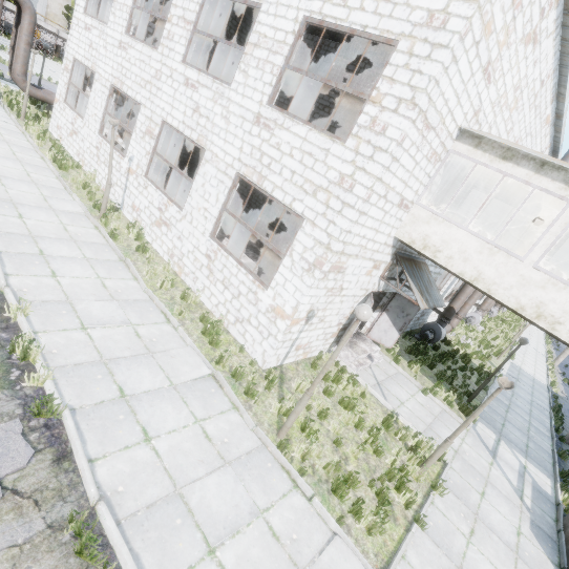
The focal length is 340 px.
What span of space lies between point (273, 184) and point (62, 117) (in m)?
14.9

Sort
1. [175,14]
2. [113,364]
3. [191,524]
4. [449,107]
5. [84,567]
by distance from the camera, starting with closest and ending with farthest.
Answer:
[84,567] < [191,524] < [113,364] < [449,107] < [175,14]

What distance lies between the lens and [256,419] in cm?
721

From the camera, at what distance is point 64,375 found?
6008 millimetres

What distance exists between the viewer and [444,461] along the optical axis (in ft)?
29.7

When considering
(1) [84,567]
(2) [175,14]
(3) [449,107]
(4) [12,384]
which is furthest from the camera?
(2) [175,14]

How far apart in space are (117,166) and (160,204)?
3633 mm

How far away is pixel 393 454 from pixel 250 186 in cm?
1828

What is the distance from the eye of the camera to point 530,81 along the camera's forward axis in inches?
376

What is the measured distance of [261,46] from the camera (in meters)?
9.21

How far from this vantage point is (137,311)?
28.1 ft

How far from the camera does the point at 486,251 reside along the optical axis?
8.03 m

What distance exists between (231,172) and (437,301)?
7.97 metres

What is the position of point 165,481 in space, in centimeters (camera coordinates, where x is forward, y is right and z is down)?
(517, -185, 308)

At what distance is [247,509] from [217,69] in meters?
24.5

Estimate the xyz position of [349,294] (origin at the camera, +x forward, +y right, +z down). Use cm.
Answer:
(980, 191, 32)

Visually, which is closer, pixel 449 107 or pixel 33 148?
pixel 449 107

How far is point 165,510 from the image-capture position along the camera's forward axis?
189 inches

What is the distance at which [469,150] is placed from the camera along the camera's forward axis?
8347 mm

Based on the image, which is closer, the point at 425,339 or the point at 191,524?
the point at 191,524

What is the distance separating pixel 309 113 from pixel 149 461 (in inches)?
760

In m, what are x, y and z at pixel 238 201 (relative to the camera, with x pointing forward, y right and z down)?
(22.94, -3.02, -5.53)

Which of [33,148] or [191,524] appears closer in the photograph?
[191,524]
